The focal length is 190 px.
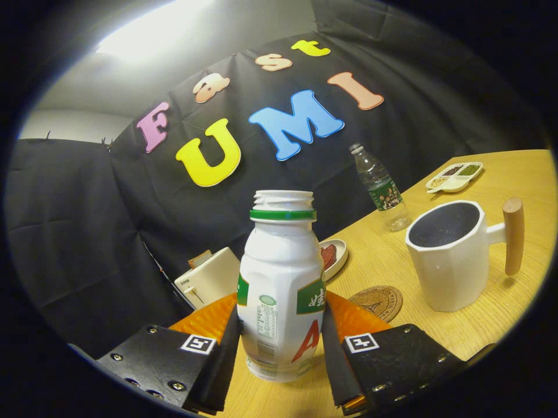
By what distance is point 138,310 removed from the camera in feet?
1.784

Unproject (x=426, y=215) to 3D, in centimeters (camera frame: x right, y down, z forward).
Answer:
(15.5, 0.6, 15.6)

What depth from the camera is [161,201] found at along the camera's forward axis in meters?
0.822

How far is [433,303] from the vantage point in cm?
11.6

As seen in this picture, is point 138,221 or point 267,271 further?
point 138,221

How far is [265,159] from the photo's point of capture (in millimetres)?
767

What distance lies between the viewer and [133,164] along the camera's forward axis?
84.0 cm

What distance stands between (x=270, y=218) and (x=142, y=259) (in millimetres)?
978

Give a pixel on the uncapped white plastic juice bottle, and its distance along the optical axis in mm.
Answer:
(281, 289), 89 mm

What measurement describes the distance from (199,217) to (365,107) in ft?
3.081

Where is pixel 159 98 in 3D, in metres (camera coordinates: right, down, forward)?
(-0.785, -0.840, 0.847)

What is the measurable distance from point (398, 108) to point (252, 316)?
98.4 cm

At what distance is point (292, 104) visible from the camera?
73.2 centimetres

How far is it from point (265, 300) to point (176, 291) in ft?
3.197

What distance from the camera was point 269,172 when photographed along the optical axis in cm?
76.6

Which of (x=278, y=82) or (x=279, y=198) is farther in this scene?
(x=278, y=82)

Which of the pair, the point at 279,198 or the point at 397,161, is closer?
the point at 279,198

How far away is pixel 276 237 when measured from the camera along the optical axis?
0.321 ft
